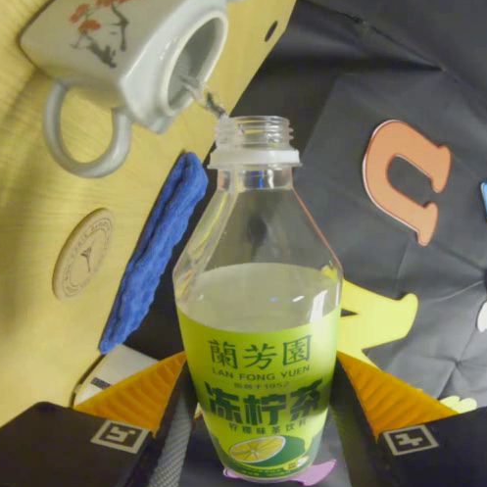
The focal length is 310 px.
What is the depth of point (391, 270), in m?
0.750
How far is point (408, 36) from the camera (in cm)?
80.7
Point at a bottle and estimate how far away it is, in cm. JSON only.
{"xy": [255, 275], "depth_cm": 9.6}
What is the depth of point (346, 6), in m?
0.768
